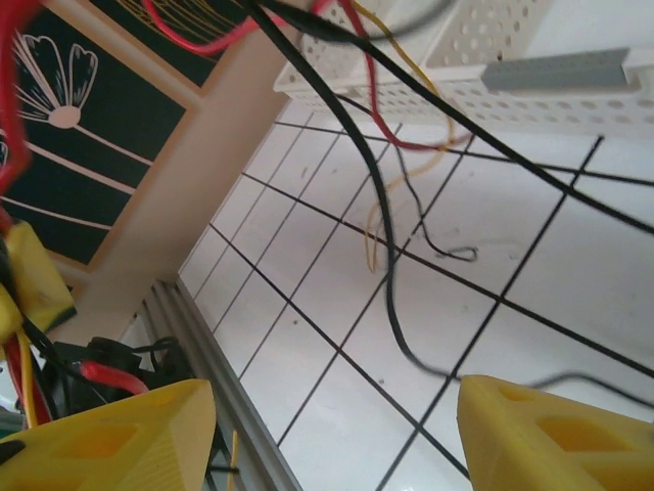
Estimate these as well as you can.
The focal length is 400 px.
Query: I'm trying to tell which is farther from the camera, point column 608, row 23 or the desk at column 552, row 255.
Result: Point column 608, row 23.
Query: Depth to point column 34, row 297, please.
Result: 4.7 inches.
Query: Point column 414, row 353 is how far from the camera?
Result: 11.5 inches.
